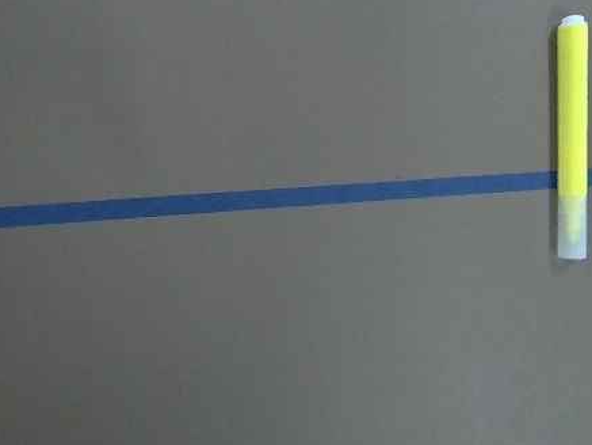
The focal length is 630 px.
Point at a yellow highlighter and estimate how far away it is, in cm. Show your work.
Pixel: (575, 27)
Edges: (572, 15), (572, 258)
Size in pixels = 258 - 15 = 243 px
Real size ~ 12.9 cm
Depth = focal length * real size / size in pixels = 630 * 12.9 / 243 = 33.4 cm
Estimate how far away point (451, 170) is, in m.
0.331
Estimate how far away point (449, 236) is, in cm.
33.4
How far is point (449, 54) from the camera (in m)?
0.326
